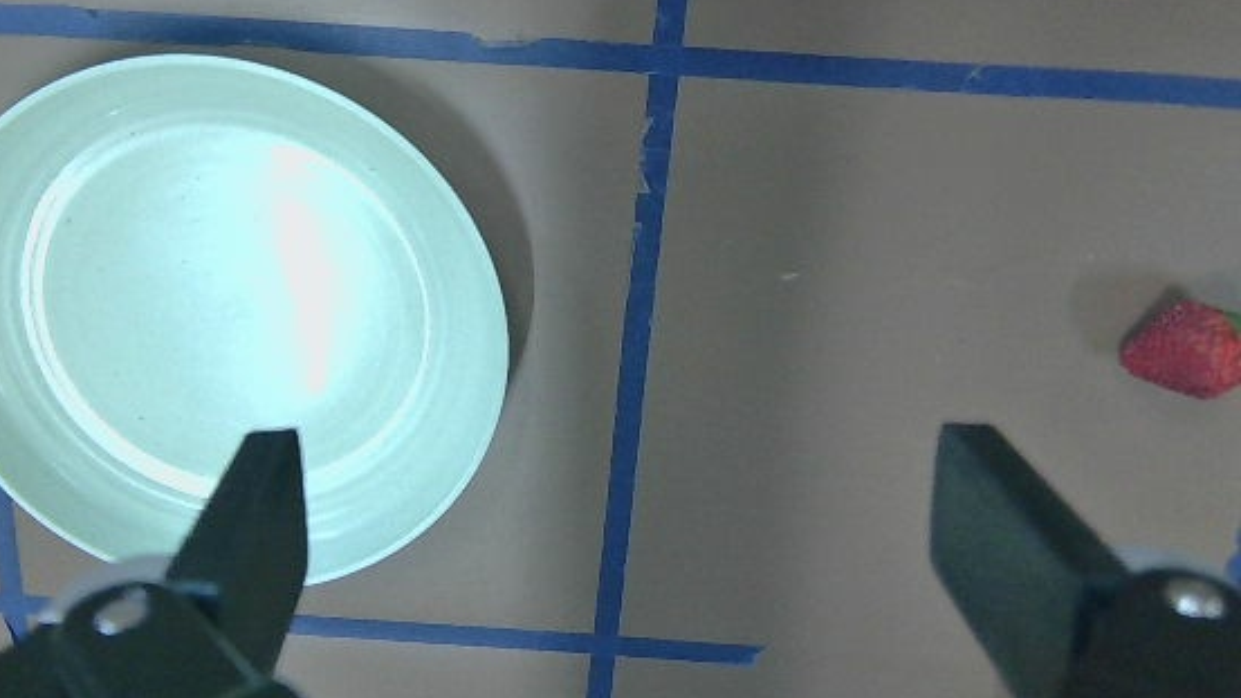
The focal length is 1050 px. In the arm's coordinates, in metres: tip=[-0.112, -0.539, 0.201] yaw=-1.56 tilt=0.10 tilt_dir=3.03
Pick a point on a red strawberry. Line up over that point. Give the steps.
Red strawberry: pixel (1183, 349)
Where the gripper would land: (594, 139)
Offset right in the image ≈ 0.193 m
Offset up in the image ≈ -0.068 m
Image right, in the arm's axes = (cos(yaw), sin(yaw)) = (cos(-1.56), sin(-1.56)) = (0.011, -1.000)
Image up, in the arm's axes = (-sin(yaw), cos(yaw)) = (1.000, 0.011)
Move = offset right × image right + offset up × image up = 0.193 × (0.011, -1.000) + (-0.068) × (1.000, 0.011) = (-0.066, -0.194) m
Goal = tip + move = (-0.112, -0.539) + (-0.066, -0.194) = (-0.178, -0.733) m
Length of the move = √((-0.066)² + (-0.194)²) = 0.205 m
Lined up before the move (within 0.02 m)? 0.205 ≥ 0.02, so no
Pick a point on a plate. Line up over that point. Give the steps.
Plate: pixel (187, 254)
Where the gripper would land: (594, 139)
Offset right in the image ≈ -0.139 m
Offset up in the image ≈ -0.037 m
Image right, in the arm's axes = (cos(yaw), sin(yaw)) = (cos(-1.56), sin(-1.56)) = (0.011, -1.000)
Image up, in the arm's axes = (-sin(yaw), cos(yaw)) = (1.000, 0.011)
Move = offset right × image right + offset up × image up = -0.139 × (0.011, -1.000) + (-0.037) × (1.000, 0.011) = (-0.039, 0.139) m
Goal = tip + move = (-0.112, -0.539) + (-0.039, 0.139) = (-0.151, -0.400) m
Length of the move = √((-0.039)² + 0.139²) = 0.144 m
Lined up before the move (within 0.02 m)? 0.144 ≥ 0.02, so no
